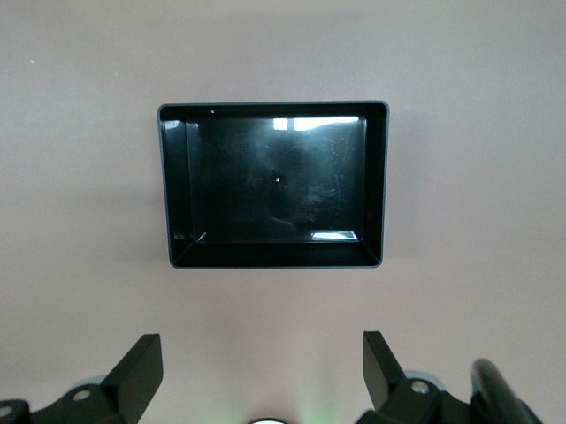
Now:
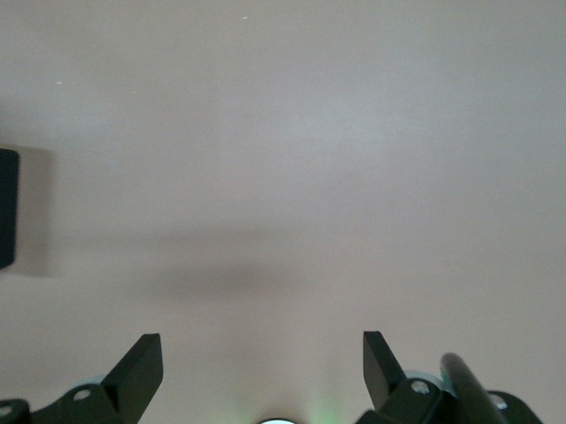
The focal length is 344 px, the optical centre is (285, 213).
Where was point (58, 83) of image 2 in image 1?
[32, 62]
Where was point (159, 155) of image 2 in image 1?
[145, 144]
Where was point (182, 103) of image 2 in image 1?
[169, 87]
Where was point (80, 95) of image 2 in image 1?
[56, 76]
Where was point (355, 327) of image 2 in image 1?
[352, 328]
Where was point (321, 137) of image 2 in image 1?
[322, 128]
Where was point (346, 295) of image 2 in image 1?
[343, 298]
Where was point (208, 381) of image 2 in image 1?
[198, 380]
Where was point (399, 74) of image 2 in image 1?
[411, 59]
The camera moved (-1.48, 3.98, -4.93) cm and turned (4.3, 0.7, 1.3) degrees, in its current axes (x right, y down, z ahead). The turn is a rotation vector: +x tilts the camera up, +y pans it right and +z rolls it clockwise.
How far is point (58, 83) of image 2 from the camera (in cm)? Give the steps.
Match in image 1: (32, 62)
Lens distortion: small
Corrected for the turn = (32, 62) rotated by (-4.3, -0.7, -1.3) degrees = (30, 96)
Parallax in x = 30 - 58 = -28 px
Pixels from centre = 30 - 285 = -255 px
Depth = (focal length * move right - pixels from centre * move ahead) / parallax = (344 * (-1.48) - (-255) * (-4.93)) / (-28) = (-509.12 - 1257.15) / (-28) = -1766.27 / (-28) = 63.1 cm
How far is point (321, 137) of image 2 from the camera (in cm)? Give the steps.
Match in image 1: (322, 128)
Lens distortion: small
Corrected for the turn = (322, 128) rotated by (-4.3, -0.7, -1.3) degrees = (316, 154)
Parallax in y = 154 - 137 = 17 px
Pixels from centre = 154 - 213 = -59 px
Depth = (focal length * move down - pixels from centre * move ahead) / parallax = (344 * 3.98 - (-59) * (-4.93)) / 17 = (1369.12 - 290.87) / 17 = 1078.25 / 17 = 63.4 cm
